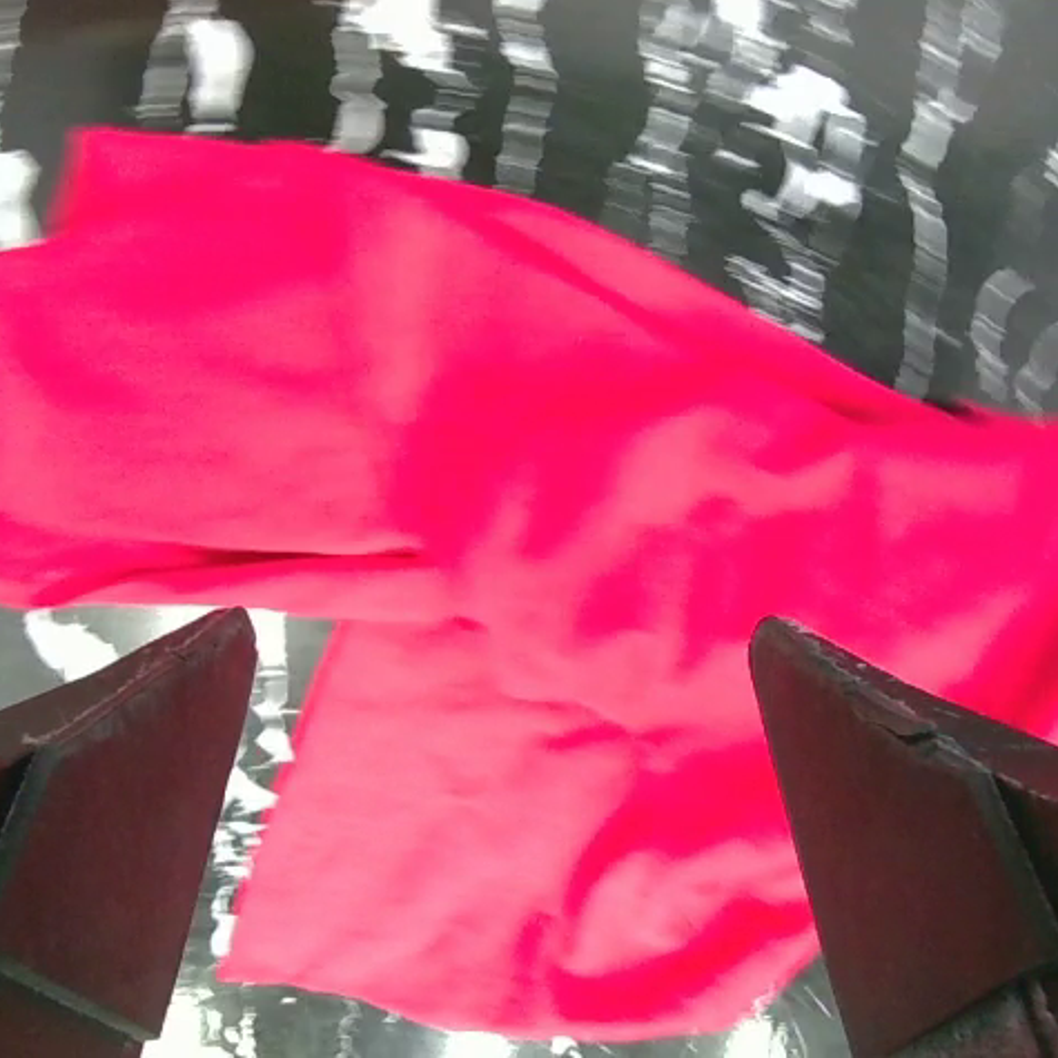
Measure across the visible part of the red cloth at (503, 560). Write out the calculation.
True span ≈ 27.7 cm
Endpoints: (393, 1007), (586, 226)
Span in the image = sqrt((586 - 393)^2 + (1007 - 226)^2) = 804 px
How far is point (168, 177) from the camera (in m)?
0.25
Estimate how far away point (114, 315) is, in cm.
24.7
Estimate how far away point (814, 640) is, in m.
0.13
